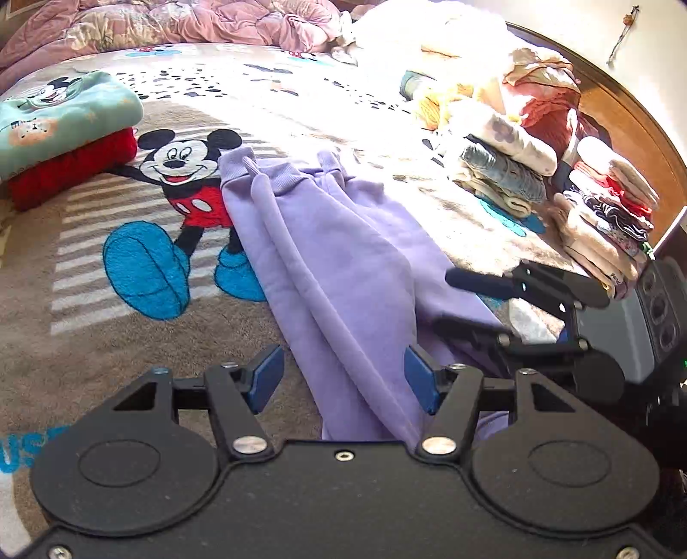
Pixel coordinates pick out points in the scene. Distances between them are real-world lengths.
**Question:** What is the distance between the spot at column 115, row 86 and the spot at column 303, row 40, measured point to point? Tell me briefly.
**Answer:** About 110.7 centimeters, straight-line.

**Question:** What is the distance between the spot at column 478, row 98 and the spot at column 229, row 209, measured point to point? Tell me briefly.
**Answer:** About 62.8 centimeters, straight-line.

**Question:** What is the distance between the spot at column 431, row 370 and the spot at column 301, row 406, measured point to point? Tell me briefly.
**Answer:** About 15.5 centimeters, straight-line.

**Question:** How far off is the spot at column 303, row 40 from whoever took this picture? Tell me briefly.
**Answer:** Somewhere near 109.6 centimeters.

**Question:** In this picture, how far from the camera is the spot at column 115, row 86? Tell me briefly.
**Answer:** 29.6 centimeters.

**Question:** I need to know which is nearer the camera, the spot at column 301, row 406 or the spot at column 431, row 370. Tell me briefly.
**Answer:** The spot at column 431, row 370, it seems.

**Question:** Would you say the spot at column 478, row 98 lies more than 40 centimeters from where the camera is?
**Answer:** yes

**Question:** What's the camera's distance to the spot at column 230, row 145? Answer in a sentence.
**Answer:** The depth is 43.0 centimeters.

